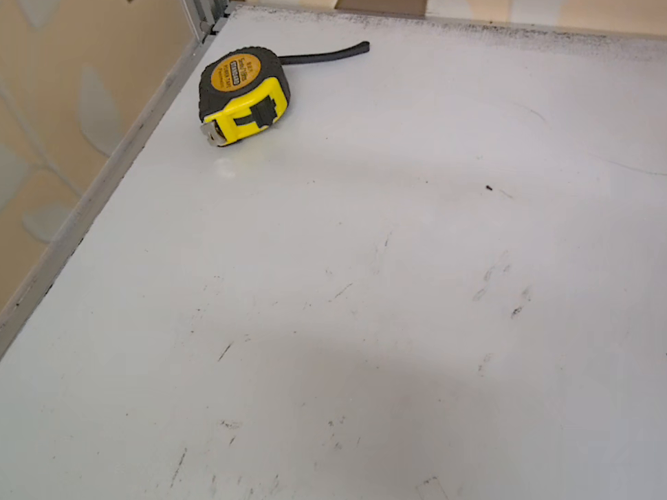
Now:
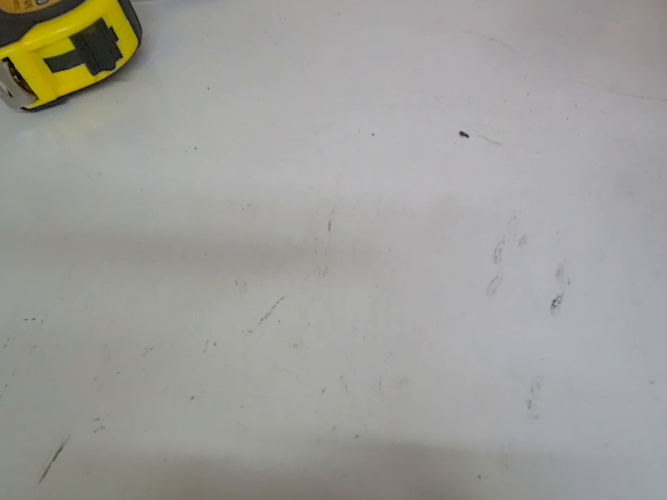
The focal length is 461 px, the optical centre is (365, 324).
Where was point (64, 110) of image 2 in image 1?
[240, 146]
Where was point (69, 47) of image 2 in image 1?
[248, 113]
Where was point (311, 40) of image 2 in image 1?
[400, 104]
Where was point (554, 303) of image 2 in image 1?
[515, 311]
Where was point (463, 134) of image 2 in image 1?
[489, 188]
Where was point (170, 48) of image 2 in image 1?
[306, 104]
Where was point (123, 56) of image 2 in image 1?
[277, 115]
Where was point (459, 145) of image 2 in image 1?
[484, 196]
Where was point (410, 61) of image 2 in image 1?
[467, 126]
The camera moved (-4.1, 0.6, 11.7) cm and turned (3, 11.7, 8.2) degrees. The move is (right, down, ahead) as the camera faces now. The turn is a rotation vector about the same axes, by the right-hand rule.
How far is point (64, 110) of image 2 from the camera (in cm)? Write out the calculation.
In image 1: (240, 146)
Lens distortion: small, but non-square pixels can throw off triangulation
Estimated depth ≈ 22.9 cm
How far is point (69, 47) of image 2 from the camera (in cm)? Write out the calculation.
In image 1: (248, 113)
Lens distortion: small, but non-square pixels can throw off triangulation
Estimated depth ≈ 21.4 cm
